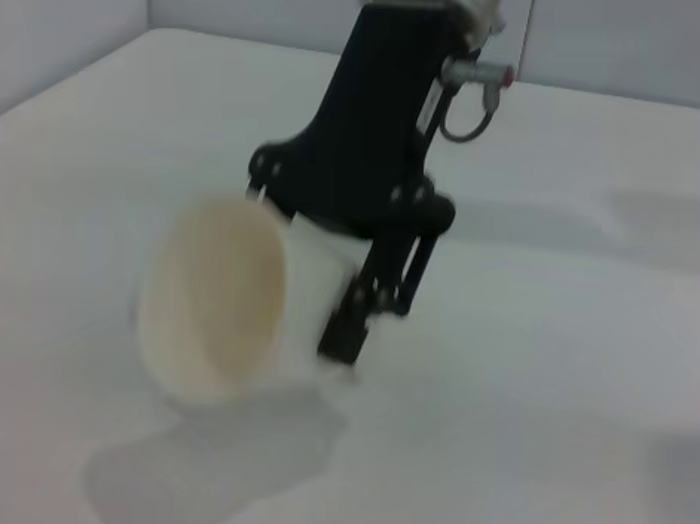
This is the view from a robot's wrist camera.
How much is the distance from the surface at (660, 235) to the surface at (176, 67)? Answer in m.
Approximately 0.472 metres.
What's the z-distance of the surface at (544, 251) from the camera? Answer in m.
Roughly 0.615 metres from the viewpoint.
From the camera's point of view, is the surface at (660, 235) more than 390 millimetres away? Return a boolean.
True
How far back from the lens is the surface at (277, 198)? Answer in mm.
The depth is 369 millimetres.
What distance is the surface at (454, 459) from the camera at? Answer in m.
Approximately 0.426 metres.
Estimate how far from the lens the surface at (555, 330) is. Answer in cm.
The depth is 53.2 centimetres.
